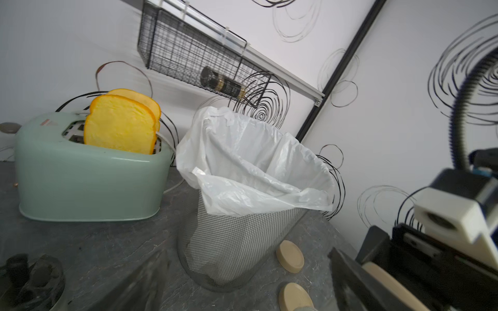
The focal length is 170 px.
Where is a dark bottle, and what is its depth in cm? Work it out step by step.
Pixel: (220, 83)
Opposite edges: (201, 74), (243, 96)
Size in the image = √((243 - 201)² + (96 - 74)²) = 47 px
True size ≈ 10.8 cm
Distance = focal length × true size / size in the image = 170 × 10.8 / 47 = 39.1 cm
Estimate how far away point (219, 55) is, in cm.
49.4
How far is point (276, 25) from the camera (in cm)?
55.9
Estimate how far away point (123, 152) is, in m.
0.313
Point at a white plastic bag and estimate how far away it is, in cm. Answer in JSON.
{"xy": [255, 172], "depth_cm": 21.7}
